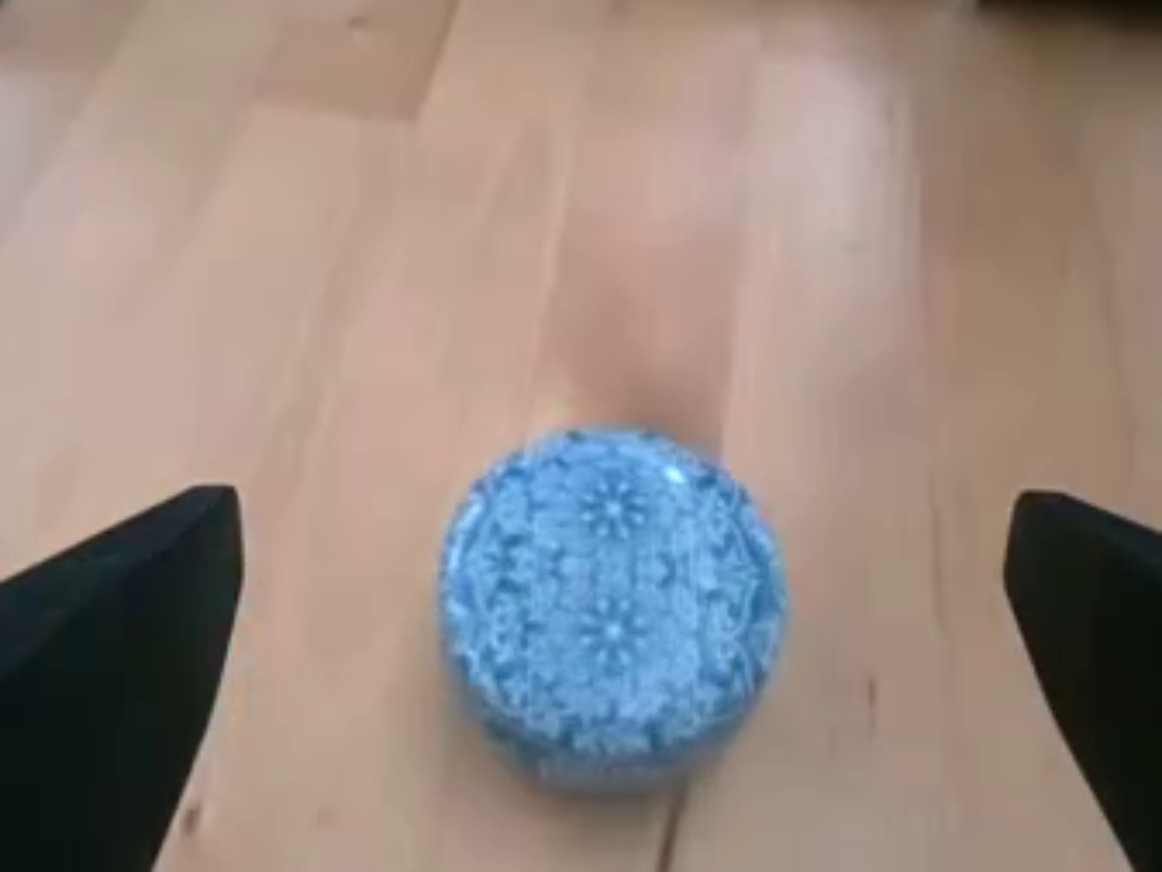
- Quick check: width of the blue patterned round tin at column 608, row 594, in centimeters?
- It measures about 6.0 centimeters.
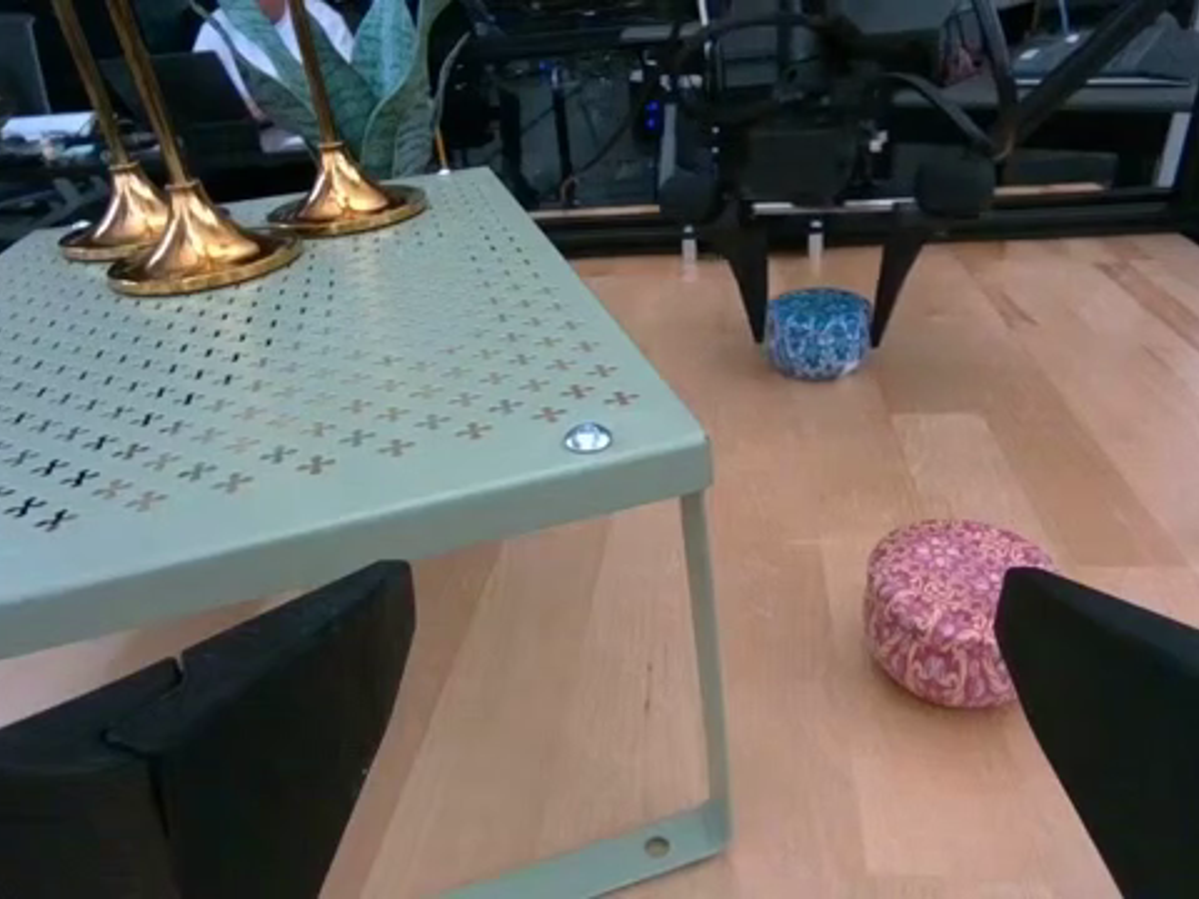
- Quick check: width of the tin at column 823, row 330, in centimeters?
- It measures about 5.9 centimeters.
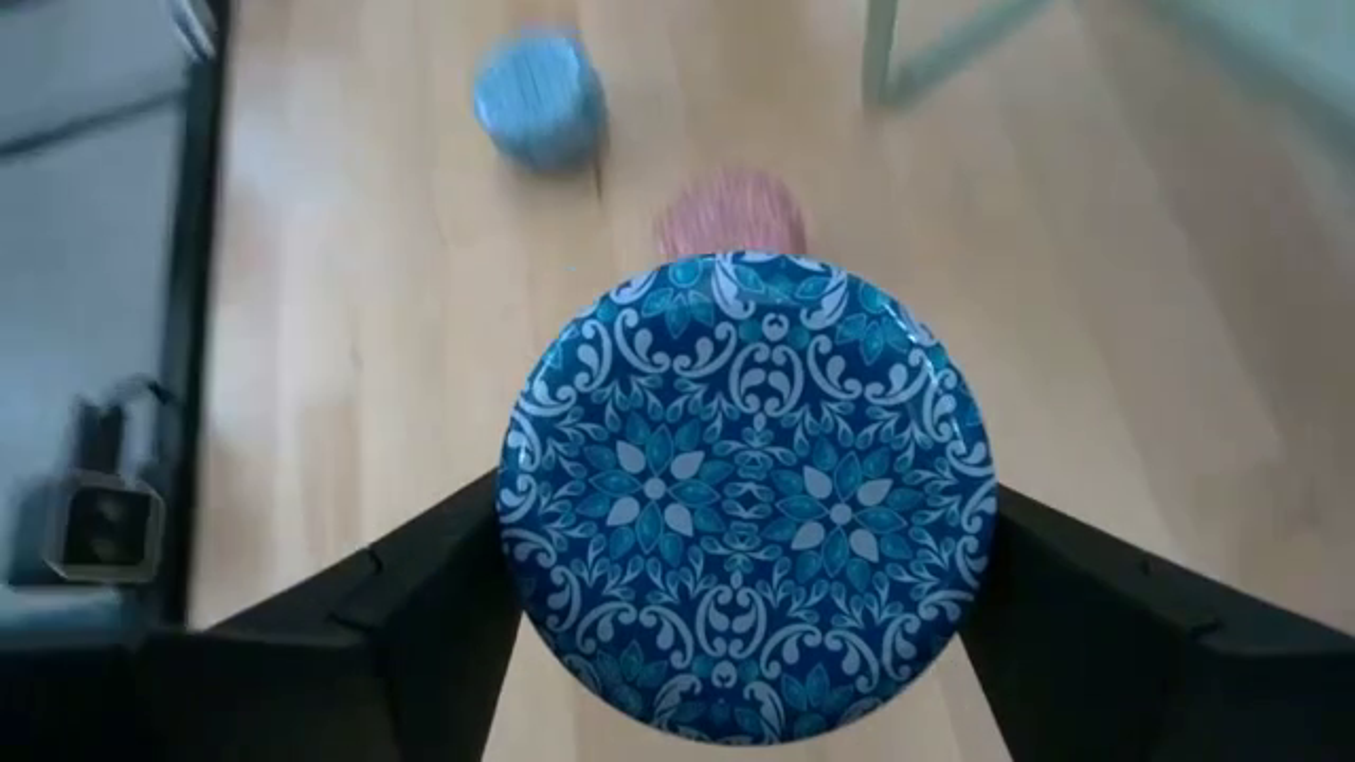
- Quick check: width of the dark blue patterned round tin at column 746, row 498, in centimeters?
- It measures about 5.7 centimeters.
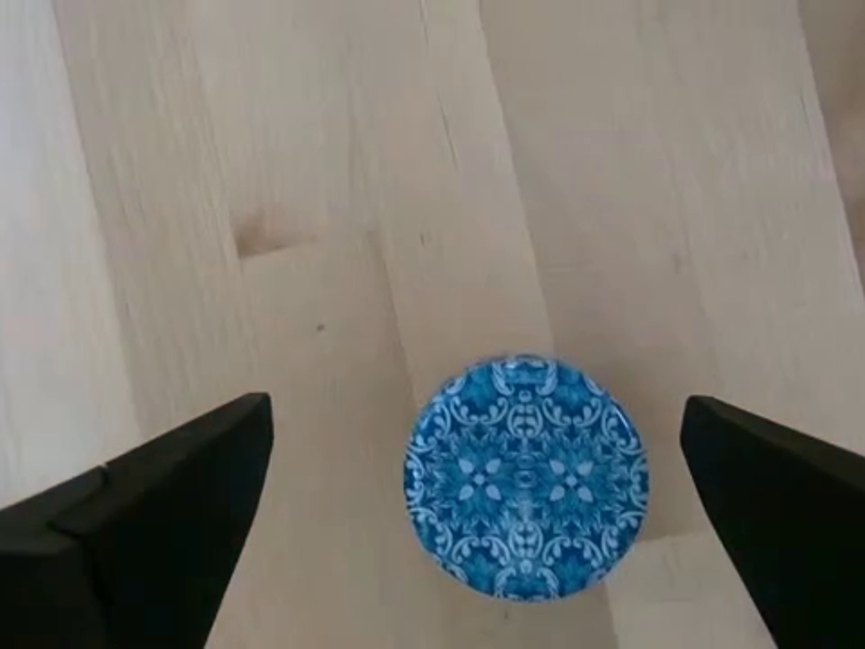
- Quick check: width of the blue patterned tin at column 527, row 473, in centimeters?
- It measures about 5.9 centimeters.
